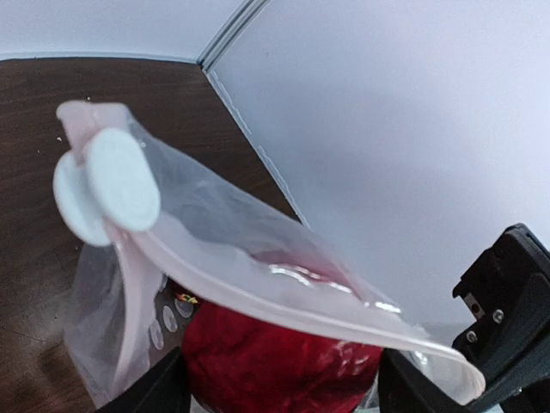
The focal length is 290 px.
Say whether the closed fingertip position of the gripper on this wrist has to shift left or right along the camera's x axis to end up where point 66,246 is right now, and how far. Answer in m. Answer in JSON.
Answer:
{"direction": "left", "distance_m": 0.208}

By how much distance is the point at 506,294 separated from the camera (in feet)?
0.345

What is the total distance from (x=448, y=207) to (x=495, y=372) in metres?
0.410

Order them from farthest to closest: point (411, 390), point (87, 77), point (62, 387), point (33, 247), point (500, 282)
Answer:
point (87, 77), point (33, 247), point (62, 387), point (500, 282), point (411, 390)

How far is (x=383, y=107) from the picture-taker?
0.440 meters

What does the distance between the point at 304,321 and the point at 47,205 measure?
29.0 cm

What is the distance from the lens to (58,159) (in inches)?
9.88

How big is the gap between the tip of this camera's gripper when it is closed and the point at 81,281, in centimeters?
22.3

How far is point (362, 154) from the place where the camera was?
478 mm

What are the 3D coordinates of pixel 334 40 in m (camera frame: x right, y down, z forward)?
(0.094, -0.310, 0.447)

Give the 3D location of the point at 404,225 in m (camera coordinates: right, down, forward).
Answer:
(0.210, 0.018, 0.468)

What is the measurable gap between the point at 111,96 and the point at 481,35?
22.55 inches

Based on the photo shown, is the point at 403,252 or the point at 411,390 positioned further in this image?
the point at 403,252

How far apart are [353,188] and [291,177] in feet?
0.406

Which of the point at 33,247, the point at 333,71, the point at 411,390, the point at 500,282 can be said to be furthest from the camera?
the point at 333,71

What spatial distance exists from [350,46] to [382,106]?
12.2 centimetres

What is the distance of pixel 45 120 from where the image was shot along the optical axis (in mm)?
252

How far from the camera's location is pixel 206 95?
19.72 inches

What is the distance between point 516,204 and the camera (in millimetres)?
364

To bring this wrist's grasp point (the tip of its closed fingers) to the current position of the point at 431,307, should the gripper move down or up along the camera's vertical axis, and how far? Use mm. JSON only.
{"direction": "down", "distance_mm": 120}

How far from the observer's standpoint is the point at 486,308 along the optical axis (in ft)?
0.391

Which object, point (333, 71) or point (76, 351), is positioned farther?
point (333, 71)

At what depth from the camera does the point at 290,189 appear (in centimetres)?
56.1

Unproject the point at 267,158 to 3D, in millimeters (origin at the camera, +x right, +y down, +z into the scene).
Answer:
(-29, -111, 565)

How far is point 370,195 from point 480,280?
367mm

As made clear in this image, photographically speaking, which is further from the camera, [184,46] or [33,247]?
[184,46]

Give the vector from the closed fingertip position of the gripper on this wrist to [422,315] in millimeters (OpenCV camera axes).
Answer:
(267, 138, 394)
